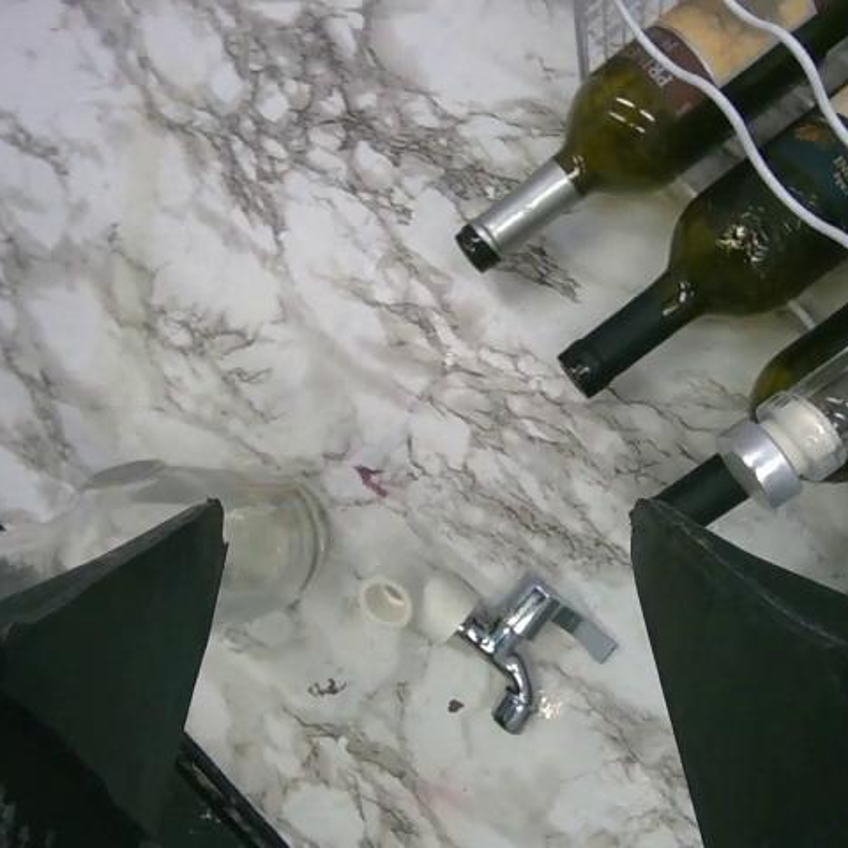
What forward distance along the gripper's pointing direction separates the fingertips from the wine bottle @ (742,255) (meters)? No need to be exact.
Approx. 0.20 m.
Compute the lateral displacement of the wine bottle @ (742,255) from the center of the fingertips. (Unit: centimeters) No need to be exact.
Right 15 cm.
